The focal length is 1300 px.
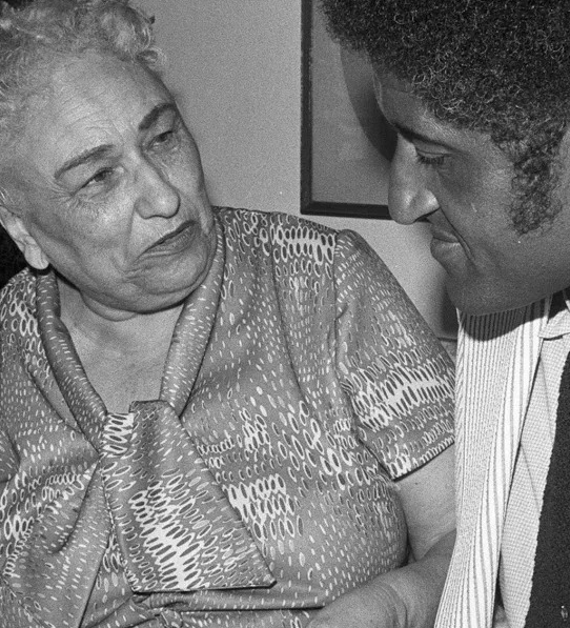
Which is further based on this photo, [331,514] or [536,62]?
[331,514]

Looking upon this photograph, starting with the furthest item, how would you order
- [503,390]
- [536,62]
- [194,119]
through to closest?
[194,119]
[503,390]
[536,62]

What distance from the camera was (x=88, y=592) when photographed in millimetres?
1520

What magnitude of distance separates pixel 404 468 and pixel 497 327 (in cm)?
22

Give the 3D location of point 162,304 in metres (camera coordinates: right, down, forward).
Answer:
(-0.15, -0.01, 1.61)

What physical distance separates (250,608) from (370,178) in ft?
4.64

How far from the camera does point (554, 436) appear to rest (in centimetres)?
131

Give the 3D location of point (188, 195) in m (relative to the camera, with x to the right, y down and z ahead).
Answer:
(-0.12, -0.14, 1.58)

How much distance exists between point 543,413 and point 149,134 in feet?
1.89

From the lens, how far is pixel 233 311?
1.60 m

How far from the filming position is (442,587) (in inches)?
58.7

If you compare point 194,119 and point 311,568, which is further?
point 194,119

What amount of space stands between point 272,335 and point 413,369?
0.18 meters

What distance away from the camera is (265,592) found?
1.52m

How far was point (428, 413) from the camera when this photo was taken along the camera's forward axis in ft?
5.07

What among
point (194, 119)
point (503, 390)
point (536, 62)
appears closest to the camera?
point (536, 62)

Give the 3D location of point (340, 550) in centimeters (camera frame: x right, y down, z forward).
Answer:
(6, 28, 151)

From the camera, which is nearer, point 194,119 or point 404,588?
point 404,588

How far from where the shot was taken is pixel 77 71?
155 cm

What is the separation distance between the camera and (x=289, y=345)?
1.60m

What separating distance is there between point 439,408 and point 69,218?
1.63ft

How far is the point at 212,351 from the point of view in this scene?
5.23ft

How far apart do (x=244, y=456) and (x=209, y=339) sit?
0.50ft
